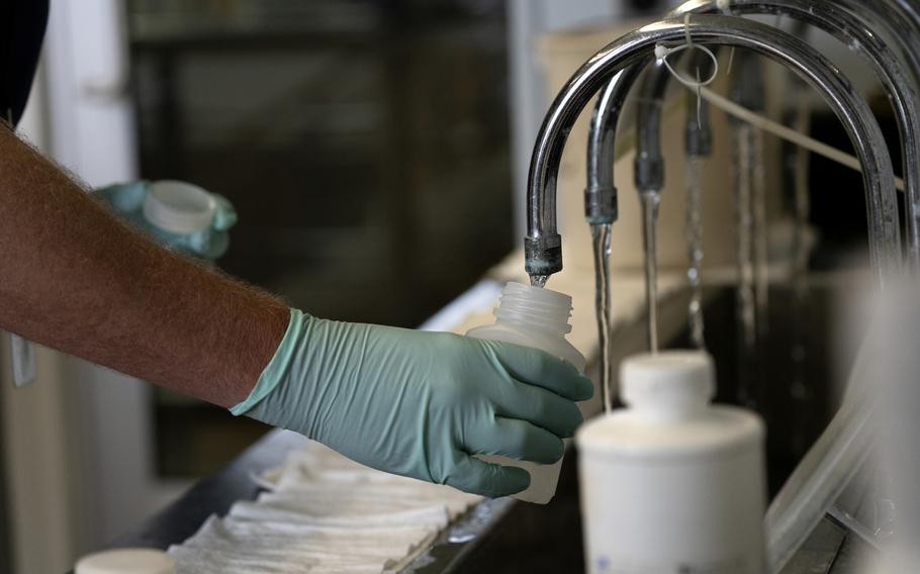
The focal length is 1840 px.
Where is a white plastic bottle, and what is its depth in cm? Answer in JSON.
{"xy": [541, 333], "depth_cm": 105.6}
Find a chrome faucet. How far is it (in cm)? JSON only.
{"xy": [707, 33], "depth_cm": 97.8}
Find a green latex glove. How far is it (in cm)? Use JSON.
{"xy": [422, 400], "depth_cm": 110.8}
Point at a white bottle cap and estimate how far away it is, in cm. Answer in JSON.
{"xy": [667, 380], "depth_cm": 84.0}
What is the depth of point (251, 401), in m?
1.13
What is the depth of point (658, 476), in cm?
83.8
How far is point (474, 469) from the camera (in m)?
1.10
